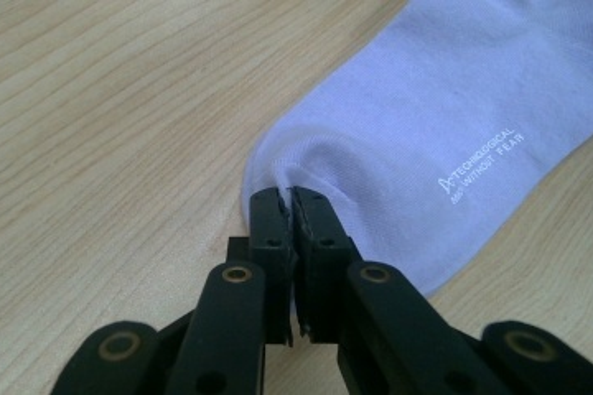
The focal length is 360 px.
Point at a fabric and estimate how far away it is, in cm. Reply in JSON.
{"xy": [432, 130], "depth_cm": 13.1}
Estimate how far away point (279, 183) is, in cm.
10.5
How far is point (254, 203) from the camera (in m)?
0.09
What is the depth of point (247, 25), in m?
0.15
